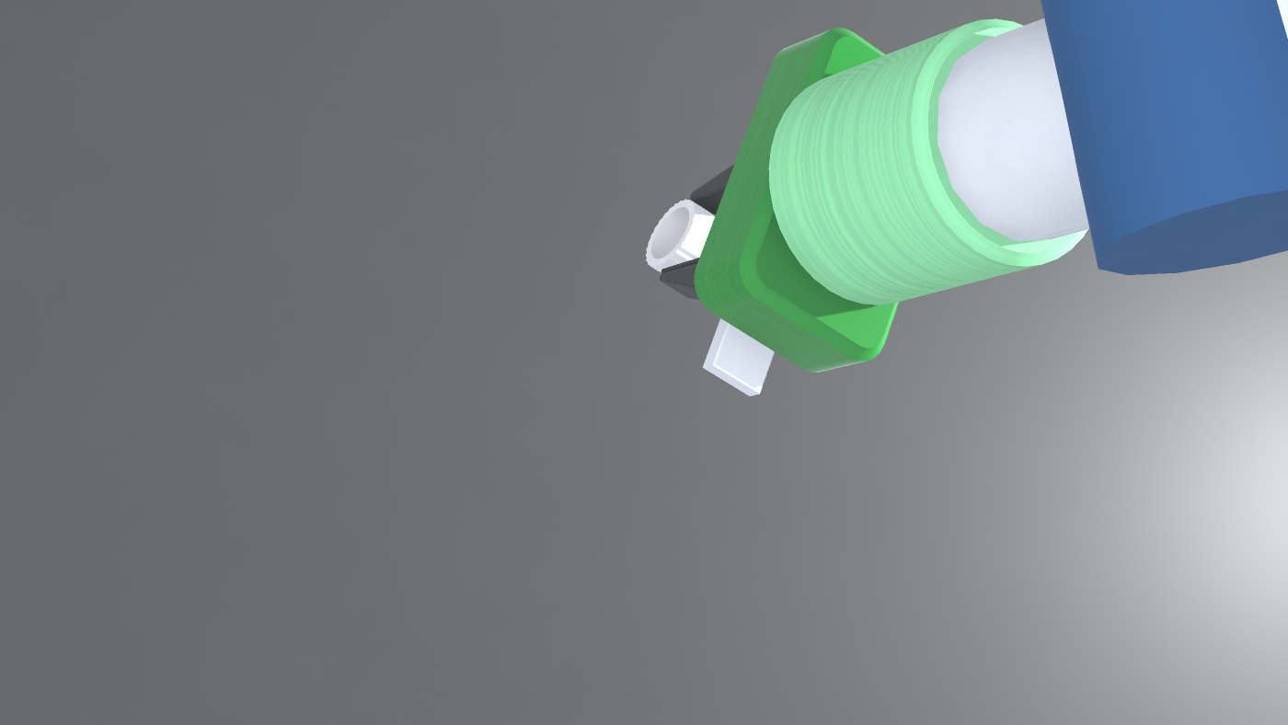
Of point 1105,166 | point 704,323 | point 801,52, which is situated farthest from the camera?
point 704,323

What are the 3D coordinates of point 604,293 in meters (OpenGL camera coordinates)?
(-0.017, 0.030, -1.203)

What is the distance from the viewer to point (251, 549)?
1174 mm

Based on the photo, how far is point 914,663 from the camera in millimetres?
1172

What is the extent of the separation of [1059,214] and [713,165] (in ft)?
1.736

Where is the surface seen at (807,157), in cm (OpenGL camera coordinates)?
(4.4, 5.5, -74.6)

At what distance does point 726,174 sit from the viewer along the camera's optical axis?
84.0cm

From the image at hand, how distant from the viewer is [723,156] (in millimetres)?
1218

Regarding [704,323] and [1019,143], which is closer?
[1019,143]

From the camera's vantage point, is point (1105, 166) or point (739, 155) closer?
point (1105, 166)

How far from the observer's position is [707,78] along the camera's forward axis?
1.225 m

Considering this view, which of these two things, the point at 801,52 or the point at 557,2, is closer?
the point at 801,52

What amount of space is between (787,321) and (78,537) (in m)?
0.501

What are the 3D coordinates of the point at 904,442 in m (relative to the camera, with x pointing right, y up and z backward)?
(0.112, -0.034, -1.192)

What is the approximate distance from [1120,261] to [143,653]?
61.2 centimetres

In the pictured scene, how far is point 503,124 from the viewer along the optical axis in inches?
47.95

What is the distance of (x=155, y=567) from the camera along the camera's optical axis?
1172 millimetres

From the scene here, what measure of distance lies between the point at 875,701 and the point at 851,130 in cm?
48.5

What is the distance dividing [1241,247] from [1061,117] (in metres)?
0.055

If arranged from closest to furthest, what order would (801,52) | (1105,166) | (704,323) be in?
(1105,166) → (801,52) → (704,323)

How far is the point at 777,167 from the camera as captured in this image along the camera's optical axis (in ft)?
2.485

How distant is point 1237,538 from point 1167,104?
1.925 feet

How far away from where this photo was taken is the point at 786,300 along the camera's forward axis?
0.762 m
